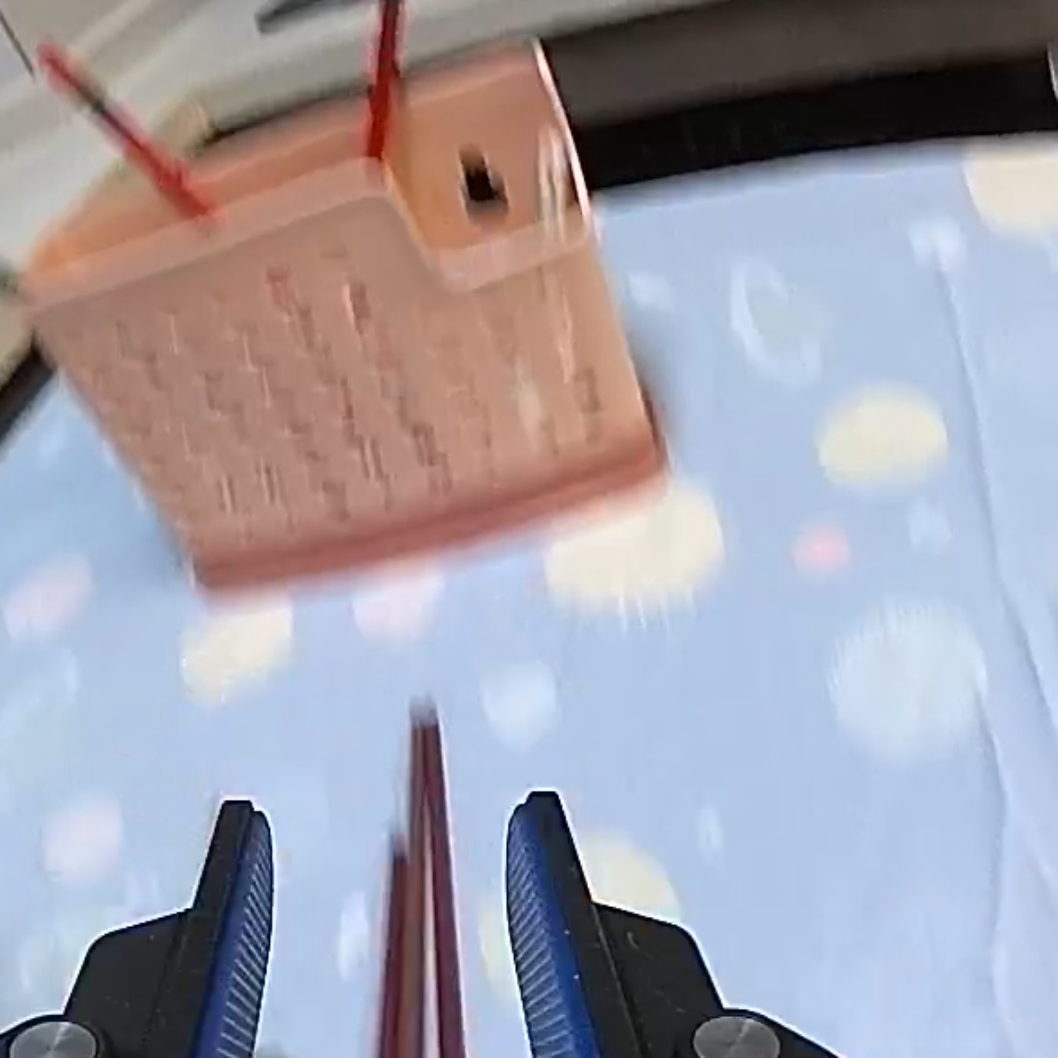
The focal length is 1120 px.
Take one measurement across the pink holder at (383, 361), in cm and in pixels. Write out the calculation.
Physical span ≈ 15.9 cm
Opposite edges: (268, 126), (407, 556)
Span in the image = √((407 - 268)² + (556 - 126)²) = 452 px
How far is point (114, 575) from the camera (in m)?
0.469
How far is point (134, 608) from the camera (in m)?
0.446
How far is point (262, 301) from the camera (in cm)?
33.3
